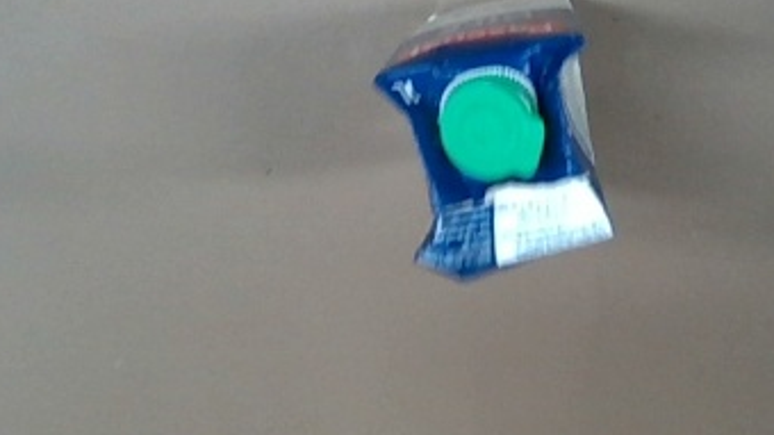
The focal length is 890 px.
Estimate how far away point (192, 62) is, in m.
0.477
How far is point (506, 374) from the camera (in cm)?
52.0
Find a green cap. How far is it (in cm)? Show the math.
Location: (492, 128)
Edge pixels: (492, 69), (492, 181)
Size in the image = 181 − 69 = 112 px
Actual size ≈ 3.5 cm
Depth = focal length × actual size / size in the image = 890 × 3.5 / 112 = 27.8 cm
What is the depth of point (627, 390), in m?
0.520
